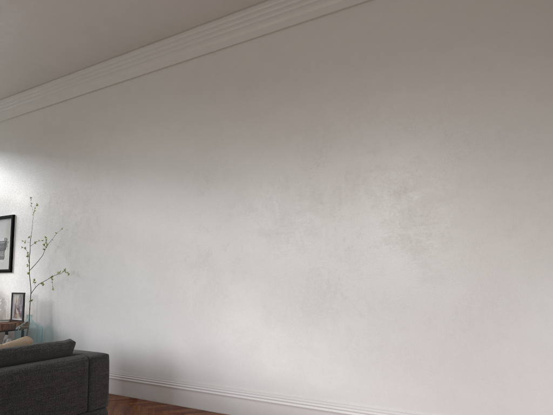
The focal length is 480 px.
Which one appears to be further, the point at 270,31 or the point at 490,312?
the point at 270,31

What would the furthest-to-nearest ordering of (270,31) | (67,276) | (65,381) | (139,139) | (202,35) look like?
(67,276)
(139,139)
(202,35)
(270,31)
(65,381)

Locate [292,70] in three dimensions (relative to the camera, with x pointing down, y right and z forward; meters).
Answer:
(-1.39, 0.15, 4.52)

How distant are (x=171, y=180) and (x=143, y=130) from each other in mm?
777

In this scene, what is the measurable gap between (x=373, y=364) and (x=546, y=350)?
124 cm

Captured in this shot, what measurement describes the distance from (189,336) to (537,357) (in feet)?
10.3

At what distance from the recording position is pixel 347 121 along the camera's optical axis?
4169 millimetres

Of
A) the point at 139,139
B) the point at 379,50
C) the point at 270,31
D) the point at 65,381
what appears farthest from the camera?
the point at 139,139

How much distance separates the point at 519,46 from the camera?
3491mm

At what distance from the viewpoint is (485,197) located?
3516mm

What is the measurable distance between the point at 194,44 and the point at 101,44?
121 centimetres

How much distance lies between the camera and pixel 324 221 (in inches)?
165

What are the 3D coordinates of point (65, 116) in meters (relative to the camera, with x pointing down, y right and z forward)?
(-1.35, -2.82, 6.38)

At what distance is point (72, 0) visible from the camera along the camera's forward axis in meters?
4.69

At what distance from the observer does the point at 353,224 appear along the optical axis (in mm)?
4050

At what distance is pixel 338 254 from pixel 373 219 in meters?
0.44

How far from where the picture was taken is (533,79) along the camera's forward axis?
342 cm

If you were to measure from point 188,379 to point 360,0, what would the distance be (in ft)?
13.0

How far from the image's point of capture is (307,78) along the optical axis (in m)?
4.42

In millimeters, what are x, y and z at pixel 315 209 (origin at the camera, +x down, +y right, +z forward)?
(-76, 343, 4258)

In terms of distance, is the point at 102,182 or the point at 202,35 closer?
the point at 202,35

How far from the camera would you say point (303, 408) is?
4.12 meters

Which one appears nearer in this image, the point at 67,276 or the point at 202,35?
the point at 202,35
